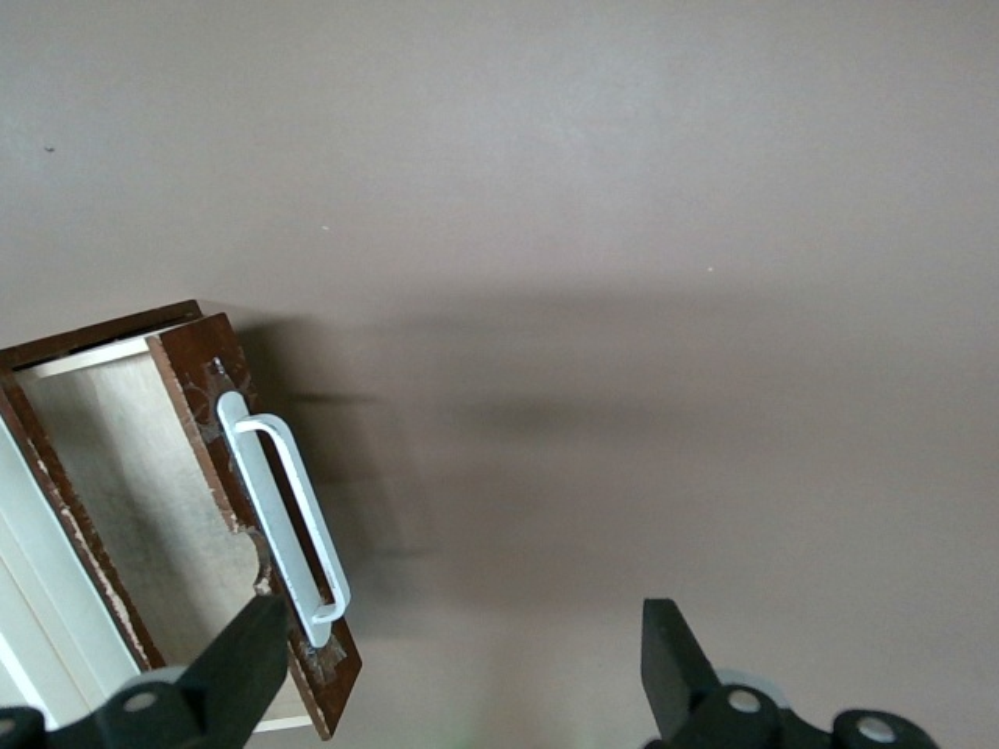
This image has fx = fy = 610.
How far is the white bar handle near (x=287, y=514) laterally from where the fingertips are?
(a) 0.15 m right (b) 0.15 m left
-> (b)
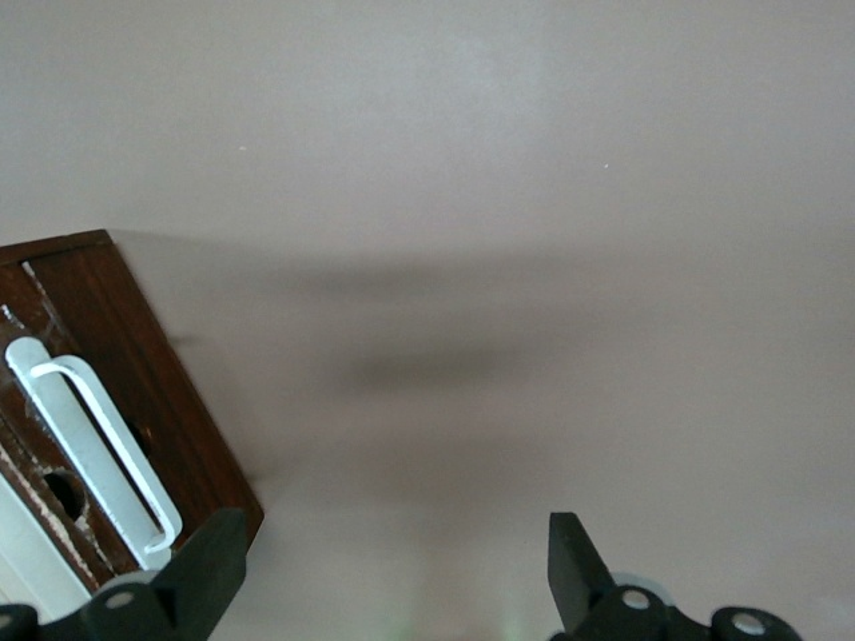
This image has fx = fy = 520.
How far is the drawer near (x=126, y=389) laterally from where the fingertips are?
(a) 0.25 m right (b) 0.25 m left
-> (b)
